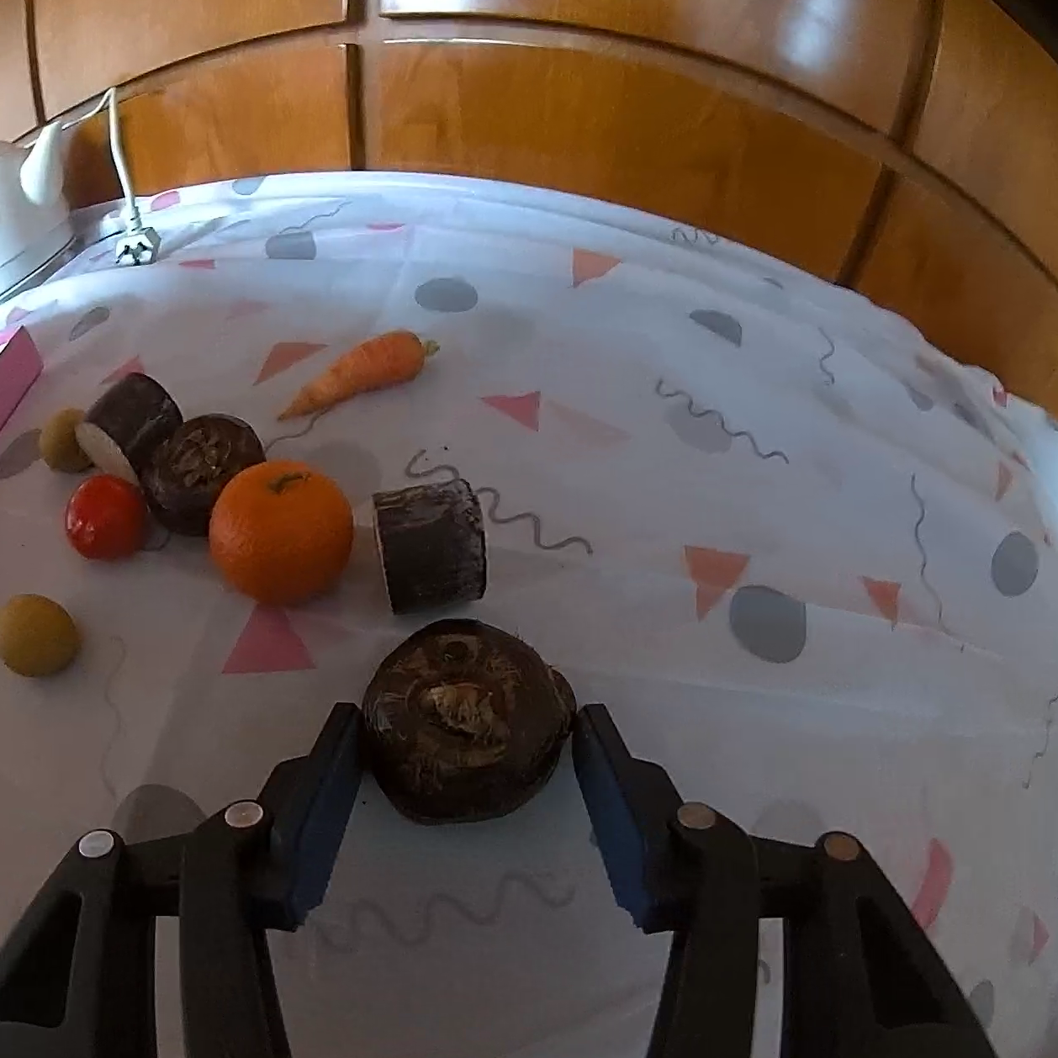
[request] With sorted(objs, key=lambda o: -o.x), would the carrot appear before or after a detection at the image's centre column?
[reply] after
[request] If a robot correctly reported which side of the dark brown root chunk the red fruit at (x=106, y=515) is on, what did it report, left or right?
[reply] left
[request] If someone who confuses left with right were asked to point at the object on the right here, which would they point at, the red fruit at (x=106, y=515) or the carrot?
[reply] the red fruit
